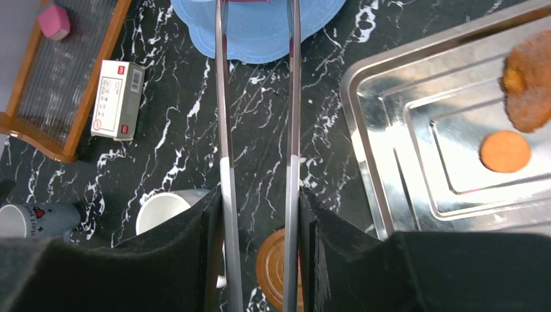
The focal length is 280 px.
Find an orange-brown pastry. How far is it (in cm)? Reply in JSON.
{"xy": [505, 153], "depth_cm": 27.9}
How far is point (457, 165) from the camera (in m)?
0.300
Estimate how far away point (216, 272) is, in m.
0.111
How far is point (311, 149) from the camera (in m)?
0.352
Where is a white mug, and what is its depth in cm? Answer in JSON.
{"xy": [165, 205], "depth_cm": 32.6}
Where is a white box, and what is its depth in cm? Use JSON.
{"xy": [121, 74], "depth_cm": 40.8}
